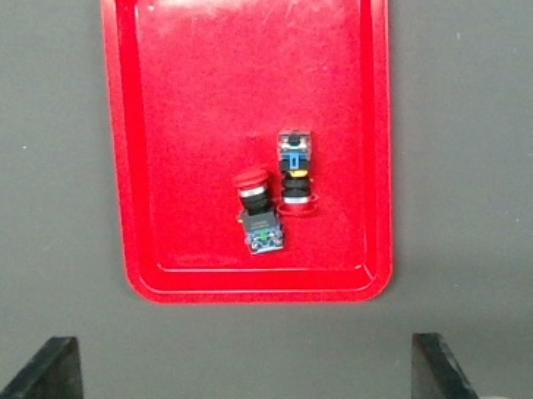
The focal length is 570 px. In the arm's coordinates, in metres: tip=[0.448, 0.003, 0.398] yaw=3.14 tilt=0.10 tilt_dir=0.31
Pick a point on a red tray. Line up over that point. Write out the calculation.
Red tray: pixel (232, 50)
Where the gripper would land: (313, 174)
Error right in the picture ≈ -0.078 m
Error up in the picture ≈ 0.121 m
Picture right, in the arm's axes = (cos(yaw), sin(yaw)) = (cos(3.14), sin(3.14)) = (-1.000, 0.002)
Picture up, in the arm's axes = (-sin(yaw), cos(yaw)) = (-0.002, -1.000)
Move = error right × picture right + error up × picture up = -0.078 × (-1.000, 0.002) + 0.121 × (-0.002, -1.000) = (0.078, -0.121) m
New position = tip + move = (0.448, 0.003) + (0.078, -0.121) = (0.526, -0.118) m
Distance to move = √(0.078² + (-0.121)²) = 0.144 m
Lined up to begin with (within 0.02 m)? 0.144 ≥ 0.02, so no
